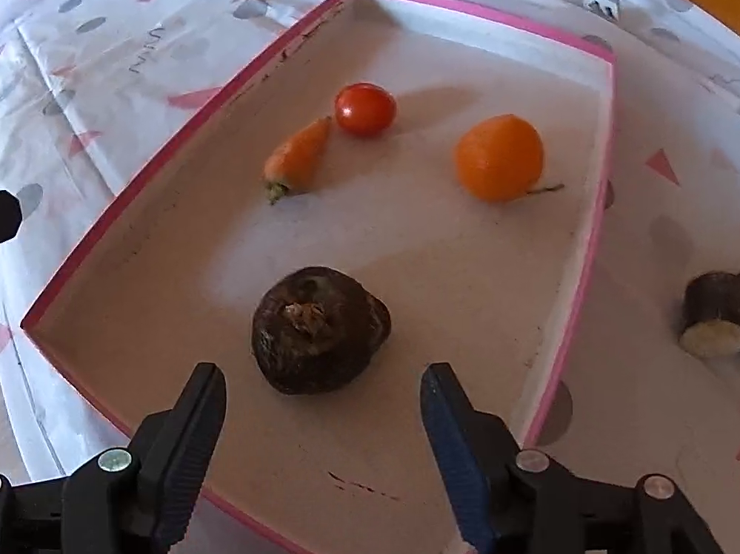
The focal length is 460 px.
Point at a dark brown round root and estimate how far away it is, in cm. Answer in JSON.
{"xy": [321, 330], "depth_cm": 14.7}
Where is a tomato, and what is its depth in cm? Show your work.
Position in the image: (366, 110)
Opposite edges: (333, 110), (397, 110)
Size in the image = 397 − 333 = 64 px
Real size ≈ 3.1 cm
Distance = focal length × real size ÷ size in the image = 460 × 3.1 ÷ 64 = 22.3 cm
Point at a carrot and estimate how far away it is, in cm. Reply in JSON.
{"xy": [299, 162], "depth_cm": 20.2}
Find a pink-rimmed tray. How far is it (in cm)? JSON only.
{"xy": [584, 268], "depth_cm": 14.8}
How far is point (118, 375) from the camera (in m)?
0.174
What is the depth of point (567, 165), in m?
0.208
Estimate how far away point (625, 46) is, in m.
0.232
